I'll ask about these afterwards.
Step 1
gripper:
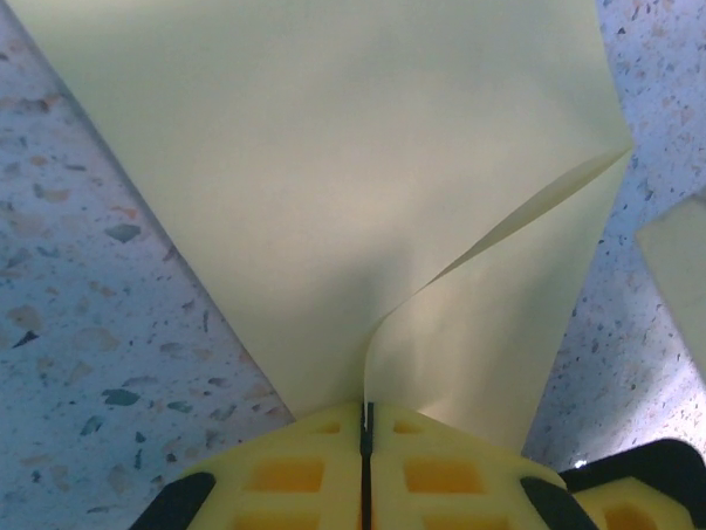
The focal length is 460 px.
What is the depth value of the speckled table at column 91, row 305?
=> 68 mm
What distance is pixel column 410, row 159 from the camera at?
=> 84 mm
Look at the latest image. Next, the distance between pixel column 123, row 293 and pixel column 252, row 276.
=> 19 mm
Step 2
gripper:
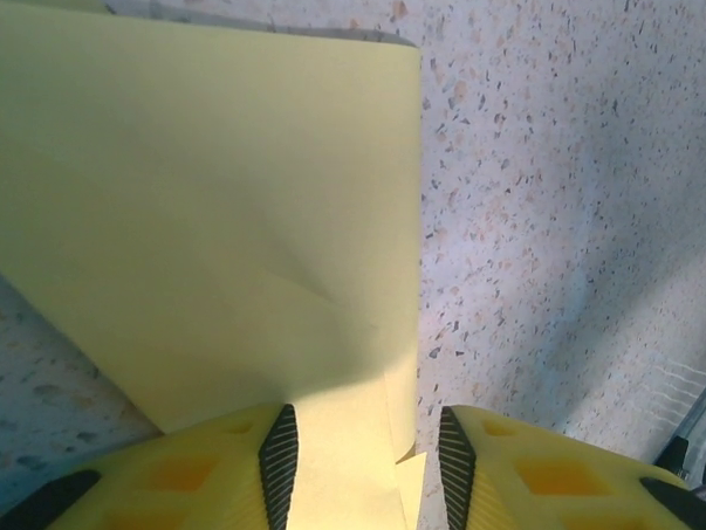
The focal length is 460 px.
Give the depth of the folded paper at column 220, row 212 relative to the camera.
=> 71 mm
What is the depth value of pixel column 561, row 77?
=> 129 mm
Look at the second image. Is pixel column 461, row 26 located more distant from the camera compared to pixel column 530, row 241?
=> no
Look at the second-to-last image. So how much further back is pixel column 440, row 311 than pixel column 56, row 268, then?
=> 31 mm
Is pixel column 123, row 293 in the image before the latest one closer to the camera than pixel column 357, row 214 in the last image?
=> yes
